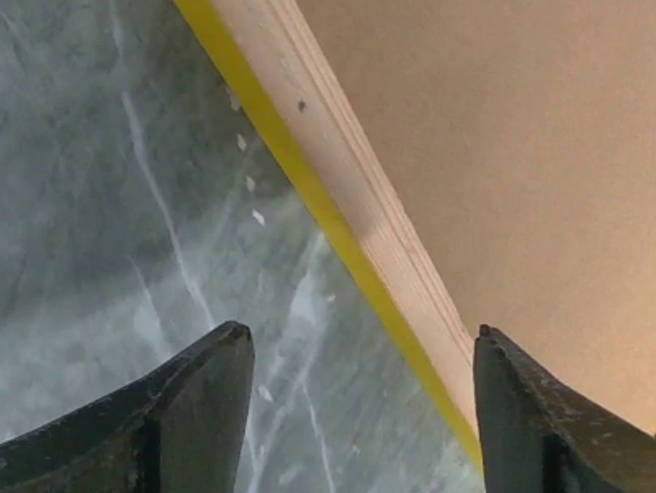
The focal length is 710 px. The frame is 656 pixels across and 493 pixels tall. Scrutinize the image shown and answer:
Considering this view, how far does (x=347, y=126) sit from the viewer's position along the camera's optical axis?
15.7 cm

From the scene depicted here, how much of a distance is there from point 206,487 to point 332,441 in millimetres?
107

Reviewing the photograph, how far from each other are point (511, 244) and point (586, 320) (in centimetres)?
6.2

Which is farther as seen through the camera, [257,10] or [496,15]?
[496,15]

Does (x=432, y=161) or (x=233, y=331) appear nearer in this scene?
(x=233, y=331)

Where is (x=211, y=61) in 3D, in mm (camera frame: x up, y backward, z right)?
(40, -156, -25)

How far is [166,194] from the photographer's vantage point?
16.1cm

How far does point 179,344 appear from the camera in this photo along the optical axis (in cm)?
17.6

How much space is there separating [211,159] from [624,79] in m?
0.138

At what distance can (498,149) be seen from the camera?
0.200 m

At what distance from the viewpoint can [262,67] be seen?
14.2 cm

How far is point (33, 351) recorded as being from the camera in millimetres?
157

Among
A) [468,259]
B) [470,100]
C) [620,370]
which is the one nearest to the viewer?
[470,100]

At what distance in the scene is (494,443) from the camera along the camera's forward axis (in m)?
0.114

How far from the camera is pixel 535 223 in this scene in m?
0.221

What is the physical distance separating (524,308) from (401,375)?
48 millimetres

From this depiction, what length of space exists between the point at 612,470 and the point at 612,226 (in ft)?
0.624

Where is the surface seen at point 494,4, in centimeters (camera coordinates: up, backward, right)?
(6.3, -18.1, 4.4)

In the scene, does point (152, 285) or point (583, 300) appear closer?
point (152, 285)

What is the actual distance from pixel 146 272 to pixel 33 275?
0.024m

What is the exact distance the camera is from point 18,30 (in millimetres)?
134

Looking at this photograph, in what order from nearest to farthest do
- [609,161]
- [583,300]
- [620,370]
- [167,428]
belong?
[167,428], [609,161], [583,300], [620,370]

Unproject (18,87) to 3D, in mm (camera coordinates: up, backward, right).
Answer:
(30, -137, -57)
